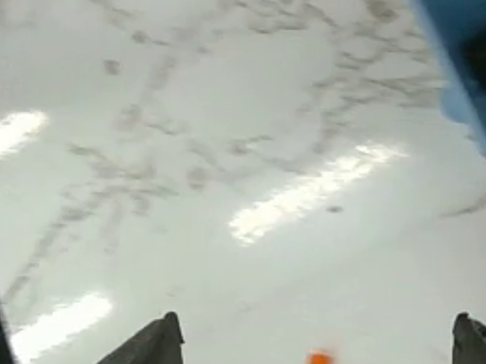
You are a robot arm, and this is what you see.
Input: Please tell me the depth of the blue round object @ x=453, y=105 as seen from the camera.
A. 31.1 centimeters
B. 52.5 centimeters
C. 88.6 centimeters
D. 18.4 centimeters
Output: A.
